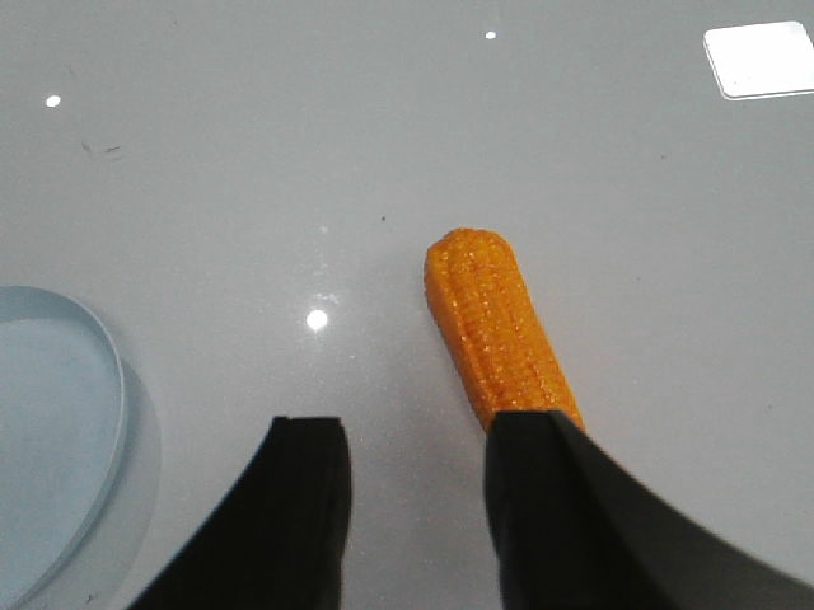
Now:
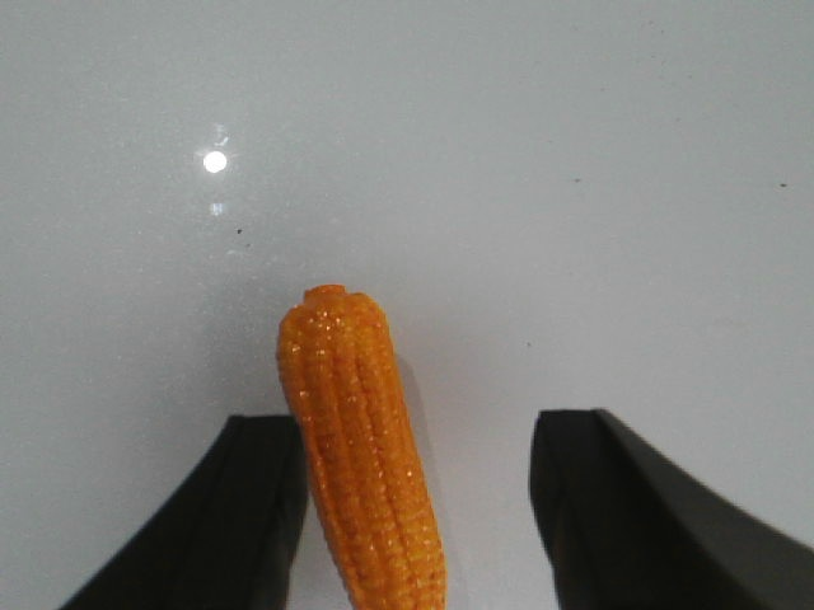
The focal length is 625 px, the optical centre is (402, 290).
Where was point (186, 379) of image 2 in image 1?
[349, 322]
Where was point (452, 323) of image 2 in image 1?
[567, 267]
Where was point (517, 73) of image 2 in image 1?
[599, 89]
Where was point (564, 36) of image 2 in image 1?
[635, 62]
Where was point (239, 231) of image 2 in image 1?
[385, 216]
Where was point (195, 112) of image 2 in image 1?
[347, 142]
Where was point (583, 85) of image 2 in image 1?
[656, 92]
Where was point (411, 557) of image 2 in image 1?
hidden
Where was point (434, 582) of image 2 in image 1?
hidden
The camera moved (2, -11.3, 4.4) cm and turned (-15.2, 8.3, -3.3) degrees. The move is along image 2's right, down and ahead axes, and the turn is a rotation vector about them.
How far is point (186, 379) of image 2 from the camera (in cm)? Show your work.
Match in image 1: (349, 322)
Lens distortion: small
Corrected for the turn = (349, 322) rotated by (15.2, -8.3, 3.3) degrees = (256, 147)
Disparity in y = 147 - 379 = -232 px
Pixels from centre = 147 - 290 = -143 px
Depth = (focal length · move down - pixels from centre · move ahead) / disparity = (625 · (-11.3) - (-143) · 4.4) / (-232) = (-7062.5 - (-629.2)) / (-232) = -6433.3 / (-232) = 27.7 cm
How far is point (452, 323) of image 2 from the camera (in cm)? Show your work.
Match in image 1: (567, 267)
Lens distortion: small
Corrected for the turn = (567, 267) rotated by (15.2, -8.3, 3.3) degrees = (484, 105)
Disparity in y = 105 - 323 = -218 px
Pixels from centre = 105 - 290 = -185 px
Depth = (focal length · move down - pixels from centre · move ahead) / disparity = (625 · (-11.3) - (-185) · 4.4) / (-218) = (-7062.5 - (-814)) / (-218) = -6248.5 / (-218) = 28.7 cm
